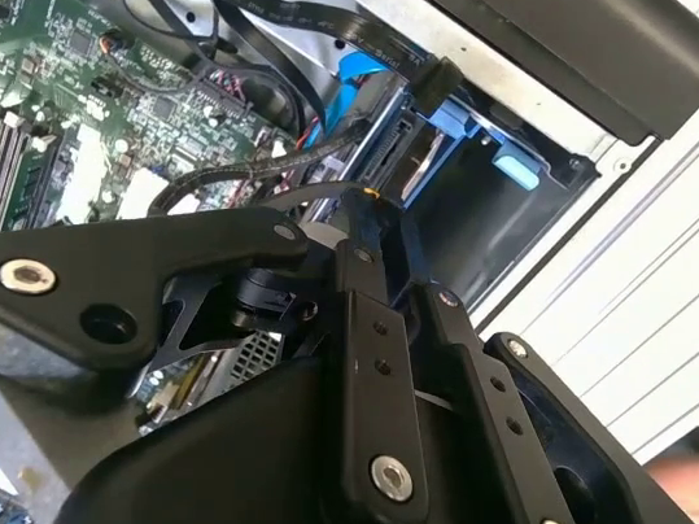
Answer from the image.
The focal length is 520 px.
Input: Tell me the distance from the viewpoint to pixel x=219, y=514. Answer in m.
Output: Pixel x=219, y=514 sits about 0.060m away.
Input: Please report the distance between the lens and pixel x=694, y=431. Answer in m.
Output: Looks like 0.583m.
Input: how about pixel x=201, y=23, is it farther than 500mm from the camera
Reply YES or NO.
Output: NO
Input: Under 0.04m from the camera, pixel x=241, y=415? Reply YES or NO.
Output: NO
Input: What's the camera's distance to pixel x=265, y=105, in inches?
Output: Around 12.4in.
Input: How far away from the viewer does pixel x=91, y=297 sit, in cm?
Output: 7.2cm or so.
